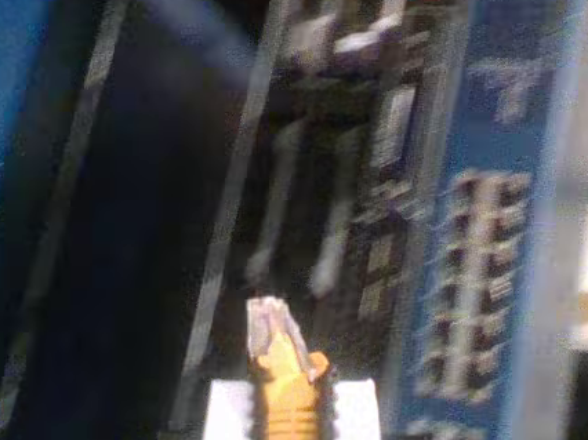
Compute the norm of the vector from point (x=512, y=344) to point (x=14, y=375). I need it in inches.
The direct distance between point (x=512, y=344) and point (x=14, y=375) works out to 8.9 in.
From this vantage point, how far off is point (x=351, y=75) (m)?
The camera is separated from point (x=351, y=75) by 0.343 m.
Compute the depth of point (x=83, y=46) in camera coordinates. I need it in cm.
From the lens, point (x=83, y=46) is about 40.4 cm away.
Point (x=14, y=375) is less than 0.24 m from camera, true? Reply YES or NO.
NO.
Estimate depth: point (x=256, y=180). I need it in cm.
Point (x=256, y=180) appears at a camera distance of 34.6 cm.
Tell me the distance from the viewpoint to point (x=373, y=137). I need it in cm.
Seen from the camera, point (x=373, y=137) lies at a depth of 33.8 cm.
